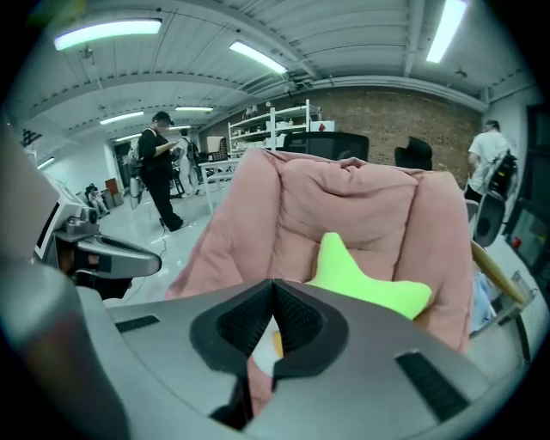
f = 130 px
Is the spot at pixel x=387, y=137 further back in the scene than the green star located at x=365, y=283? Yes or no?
yes
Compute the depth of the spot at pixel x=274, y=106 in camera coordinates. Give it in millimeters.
About 3166 mm.
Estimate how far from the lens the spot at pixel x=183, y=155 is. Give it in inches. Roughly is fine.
Depth: 95 in.
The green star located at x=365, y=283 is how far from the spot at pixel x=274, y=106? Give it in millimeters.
4535 mm or so.
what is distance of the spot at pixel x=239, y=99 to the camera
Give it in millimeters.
About 3376 mm from the camera.
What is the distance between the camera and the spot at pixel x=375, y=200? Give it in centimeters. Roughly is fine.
26 cm from the camera.
